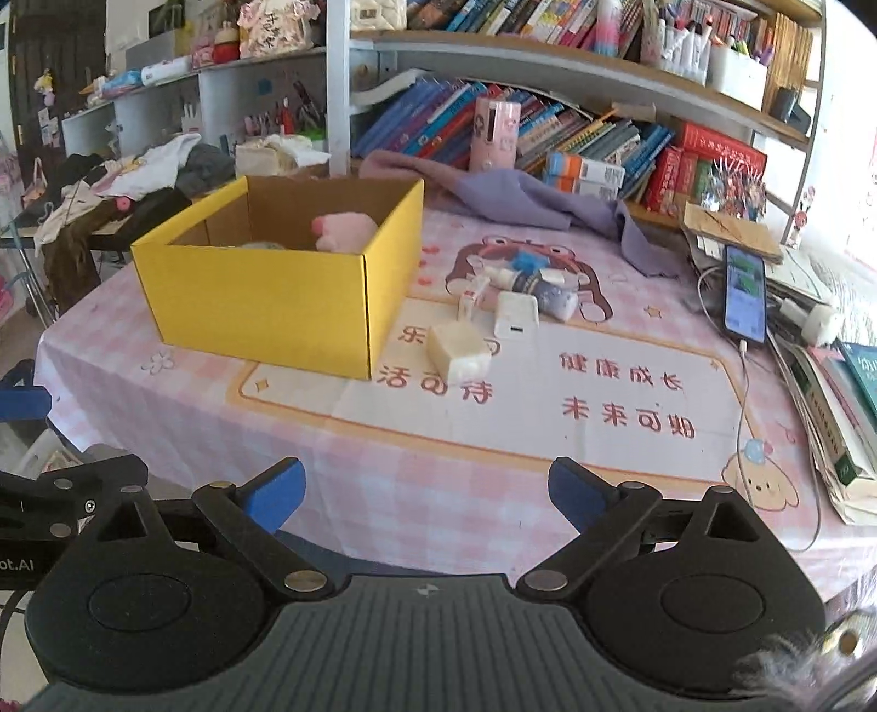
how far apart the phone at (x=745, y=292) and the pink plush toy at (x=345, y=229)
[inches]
About 21.4 in.
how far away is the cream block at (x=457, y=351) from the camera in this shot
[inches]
About 13.6 in.
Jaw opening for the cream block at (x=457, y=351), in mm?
About 55 mm.
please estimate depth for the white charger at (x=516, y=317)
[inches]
About 15.6 in.
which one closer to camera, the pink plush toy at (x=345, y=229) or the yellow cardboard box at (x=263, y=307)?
The yellow cardboard box.
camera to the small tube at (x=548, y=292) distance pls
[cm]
About 43.3 cm.
